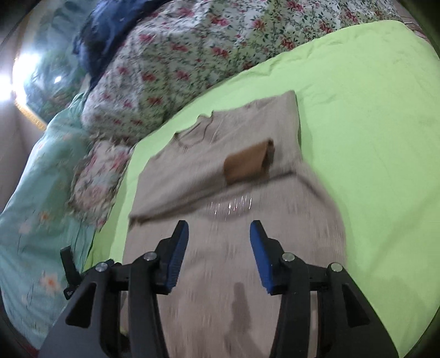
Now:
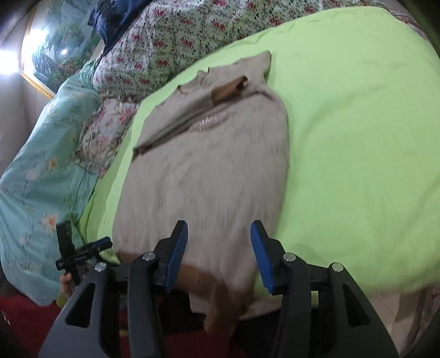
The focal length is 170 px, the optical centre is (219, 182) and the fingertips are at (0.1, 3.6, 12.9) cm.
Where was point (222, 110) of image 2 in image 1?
[241, 194]
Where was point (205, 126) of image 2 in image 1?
[218, 217]
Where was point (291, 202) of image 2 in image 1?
out of view
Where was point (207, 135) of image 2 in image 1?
[223, 229]
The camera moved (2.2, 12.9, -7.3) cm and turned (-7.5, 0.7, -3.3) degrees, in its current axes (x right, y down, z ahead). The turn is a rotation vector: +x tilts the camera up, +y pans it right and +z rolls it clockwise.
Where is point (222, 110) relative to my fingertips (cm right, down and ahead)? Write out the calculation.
In image 1: (241, 194)
Lens distortion: too large to triangulate
Depth by eye ≈ 31.9 cm
Right of the camera ≈ 0.6 cm
Down from the camera ≈ -14.6 cm
Offset = (right, down, depth) - fingertips = (0.6, -14.6, 31.9) - (0.1, 3.6, 12.9) = (0.5, -18.2, 19.0) cm
If I closed now, would that point be between the fingertips? no
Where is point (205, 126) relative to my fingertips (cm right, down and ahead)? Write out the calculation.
In image 1: (218, 217)
Lens distortion: small
Without the rotation = (218, 217) rotated by (7.5, -0.7, 3.3) degrees = (215, 194)
Shift in y = 194 - 126 = 68 px
Pixels from centre = 194 - 182 = 12 px
Depth = (focal length · move down - pixels from centre · move ahead) / shift = (170 · 12.9 - 12 · (-7.3)) / 68 = (2193 - (-87.6)) / 68 = 2280.6 / 68 = 33.5 cm
Right of the camera ≈ -3.0 cm
Down from the camera ≈ -11.6 cm
Offset = (right, down, depth) - fingertips = (-3.0, -11.6, 33.5) - (0.1, 3.6, 12.9) = (-3.1, -15.2, 20.6) cm
If I closed now, would that point be between the fingertips? no
